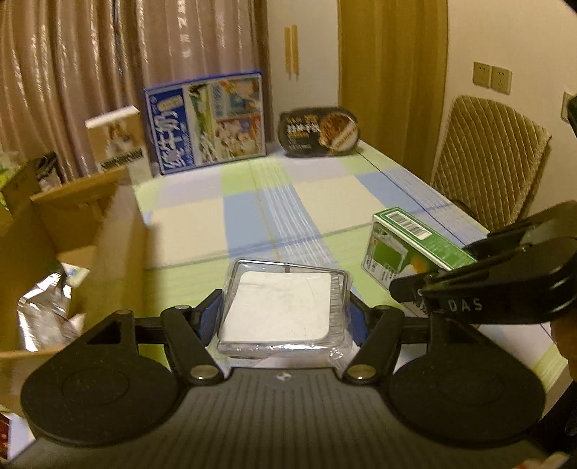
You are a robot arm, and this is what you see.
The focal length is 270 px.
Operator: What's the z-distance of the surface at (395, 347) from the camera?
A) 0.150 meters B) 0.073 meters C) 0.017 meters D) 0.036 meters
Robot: B) 0.073 meters
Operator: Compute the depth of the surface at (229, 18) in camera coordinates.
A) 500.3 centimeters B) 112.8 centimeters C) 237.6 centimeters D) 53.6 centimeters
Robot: B) 112.8 centimeters
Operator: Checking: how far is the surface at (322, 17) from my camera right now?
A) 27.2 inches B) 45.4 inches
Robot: A) 27.2 inches
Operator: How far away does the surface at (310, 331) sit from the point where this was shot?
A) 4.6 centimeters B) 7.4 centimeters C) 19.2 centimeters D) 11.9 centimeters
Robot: D) 11.9 centimeters
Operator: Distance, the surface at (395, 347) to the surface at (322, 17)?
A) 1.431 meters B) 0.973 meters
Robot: B) 0.973 meters
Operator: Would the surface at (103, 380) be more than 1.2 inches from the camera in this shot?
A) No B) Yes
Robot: B) Yes
